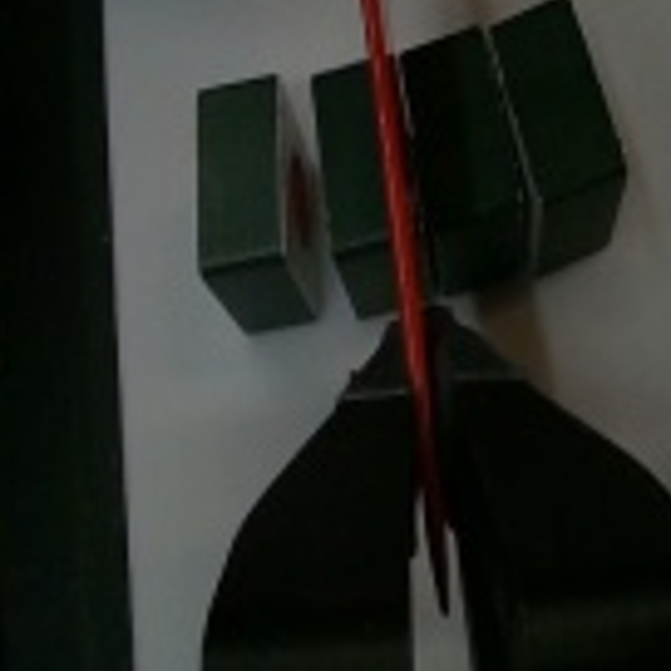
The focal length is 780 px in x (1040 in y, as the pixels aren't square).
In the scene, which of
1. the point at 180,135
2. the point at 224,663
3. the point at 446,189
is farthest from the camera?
the point at 180,135

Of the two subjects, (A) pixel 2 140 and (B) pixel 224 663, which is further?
(A) pixel 2 140

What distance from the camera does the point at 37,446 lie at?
0.209 m

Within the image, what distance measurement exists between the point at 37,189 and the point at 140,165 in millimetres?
31

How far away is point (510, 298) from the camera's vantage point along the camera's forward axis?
190mm

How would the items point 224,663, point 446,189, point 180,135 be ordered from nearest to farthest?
1. point 224,663
2. point 446,189
3. point 180,135

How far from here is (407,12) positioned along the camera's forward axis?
0.208 metres

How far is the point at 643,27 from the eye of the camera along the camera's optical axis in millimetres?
195

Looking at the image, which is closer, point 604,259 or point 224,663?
point 224,663

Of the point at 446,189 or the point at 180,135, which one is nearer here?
the point at 446,189

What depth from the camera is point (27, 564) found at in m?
0.204

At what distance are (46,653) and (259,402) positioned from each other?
0.227 feet

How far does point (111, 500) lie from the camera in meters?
0.203

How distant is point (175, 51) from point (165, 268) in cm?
4.7

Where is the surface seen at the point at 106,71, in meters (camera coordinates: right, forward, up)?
(-0.064, 0.222, 0.056)

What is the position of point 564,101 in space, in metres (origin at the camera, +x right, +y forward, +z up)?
(0.048, 0.156, 0.037)

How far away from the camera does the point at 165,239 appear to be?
0.690 feet

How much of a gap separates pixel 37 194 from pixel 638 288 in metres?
0.162

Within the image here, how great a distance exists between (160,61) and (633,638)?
185mm

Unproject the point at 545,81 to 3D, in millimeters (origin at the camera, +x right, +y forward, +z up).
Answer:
(44, 158, 40)

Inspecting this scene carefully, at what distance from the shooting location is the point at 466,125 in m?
0.160

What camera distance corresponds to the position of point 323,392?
0.196m

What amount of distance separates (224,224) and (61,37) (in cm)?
9.2
